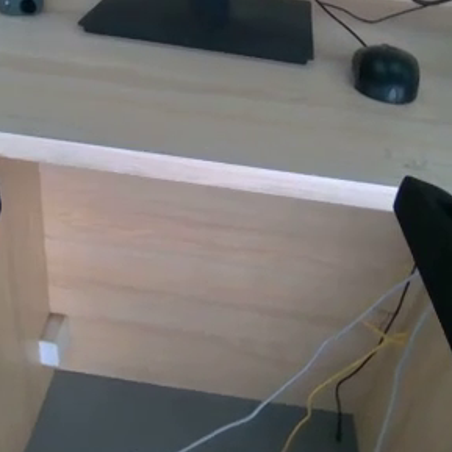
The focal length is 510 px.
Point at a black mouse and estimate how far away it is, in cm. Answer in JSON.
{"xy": [385, 64], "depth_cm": 42.3}
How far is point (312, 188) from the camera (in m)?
0.315
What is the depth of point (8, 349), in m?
0.903
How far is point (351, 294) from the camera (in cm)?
96.8
